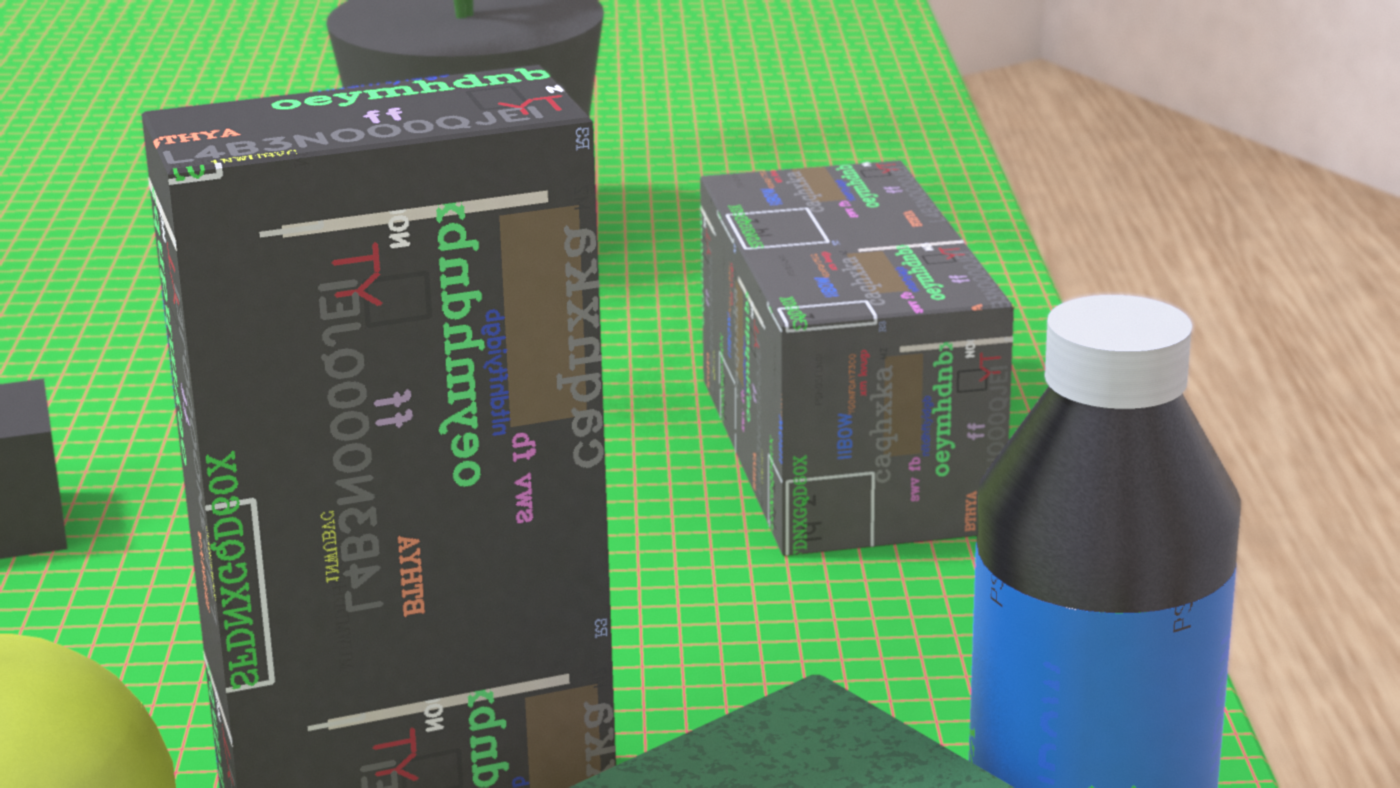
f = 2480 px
Query: Which has the lower depth value, the box at (x=852, y=354) or the bottle at (x=1105, y=567)?
Result: The bottle.
Query: Which has the lower depth value, the surface at (x=253, y=620) or the surface at (x=366, y=53)?
Result: The surface at (x=253, y=620).
Query: Which has the lower depth value, the surface at (x=346, y=492) or the surface at (x=1084, y=77)?
Result: The surface at (x=346, y=492).
